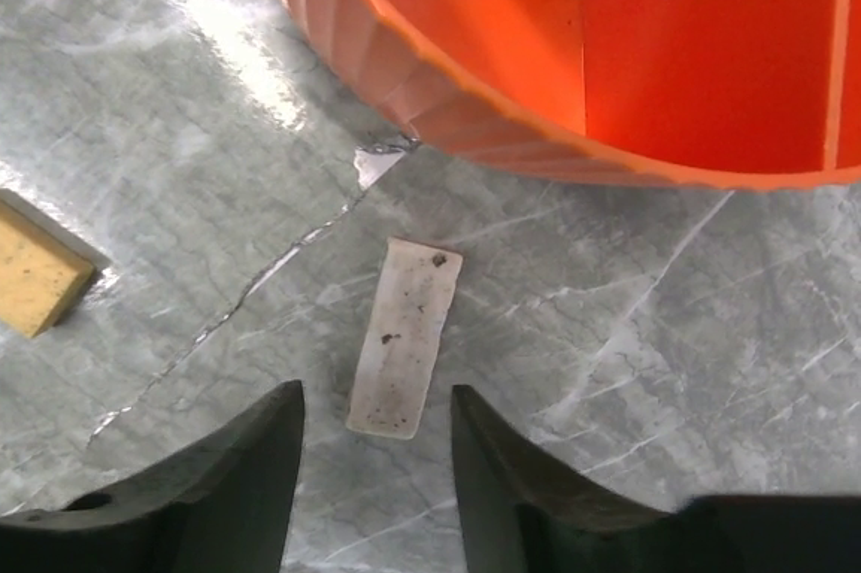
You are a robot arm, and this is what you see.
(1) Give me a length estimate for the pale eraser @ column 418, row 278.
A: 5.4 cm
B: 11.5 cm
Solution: A
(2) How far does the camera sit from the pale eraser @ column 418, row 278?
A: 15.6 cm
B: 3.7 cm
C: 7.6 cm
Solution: A
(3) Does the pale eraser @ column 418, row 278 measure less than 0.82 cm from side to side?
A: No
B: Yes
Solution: A
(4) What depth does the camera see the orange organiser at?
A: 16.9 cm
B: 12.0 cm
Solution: B
